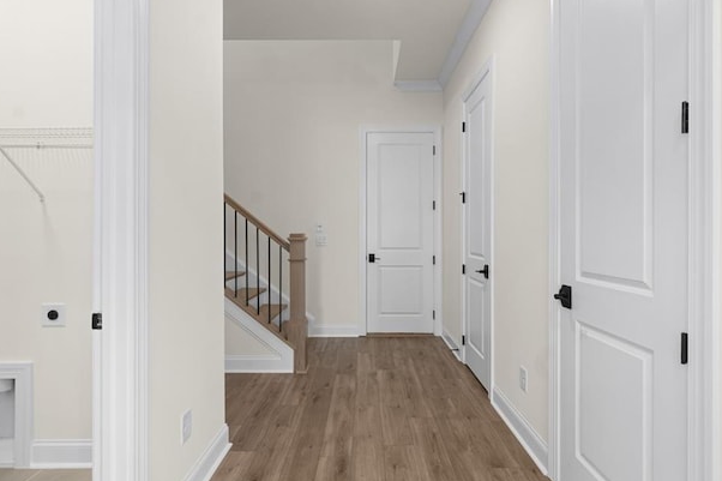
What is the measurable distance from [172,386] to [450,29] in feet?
11.4

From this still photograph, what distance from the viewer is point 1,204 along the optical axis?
91.3 inches

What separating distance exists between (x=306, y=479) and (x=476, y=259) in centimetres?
216

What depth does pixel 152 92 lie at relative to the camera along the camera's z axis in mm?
1653

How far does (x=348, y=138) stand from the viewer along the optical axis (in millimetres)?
5258

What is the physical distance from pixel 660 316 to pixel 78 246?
2580 mm

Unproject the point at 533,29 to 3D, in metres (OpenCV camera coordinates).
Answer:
(0.92, -1.12, 2.37)

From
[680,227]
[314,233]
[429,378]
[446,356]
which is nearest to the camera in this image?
[680,227]

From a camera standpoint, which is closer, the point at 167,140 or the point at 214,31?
the point at 167,140

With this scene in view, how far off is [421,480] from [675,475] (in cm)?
111

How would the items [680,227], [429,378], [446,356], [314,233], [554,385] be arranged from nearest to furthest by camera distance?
[680,227] → [554,385] → [429,378] → [446,356] → [314,233]

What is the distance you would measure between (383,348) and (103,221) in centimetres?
359

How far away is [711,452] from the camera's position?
1154mm

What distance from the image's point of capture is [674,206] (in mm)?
1286

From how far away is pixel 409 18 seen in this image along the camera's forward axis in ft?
12.0

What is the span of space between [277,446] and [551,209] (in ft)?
6.19

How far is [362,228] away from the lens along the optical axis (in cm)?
523

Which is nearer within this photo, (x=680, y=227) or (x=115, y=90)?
(x=680, y=227)

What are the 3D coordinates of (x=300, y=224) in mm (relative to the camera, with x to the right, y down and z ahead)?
(-707, -182, 5247)

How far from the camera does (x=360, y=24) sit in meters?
3.82

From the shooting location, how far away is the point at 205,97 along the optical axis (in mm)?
2193

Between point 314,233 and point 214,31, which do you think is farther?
point 314,233

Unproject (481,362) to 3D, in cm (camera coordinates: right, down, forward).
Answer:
(93, 94, 342)
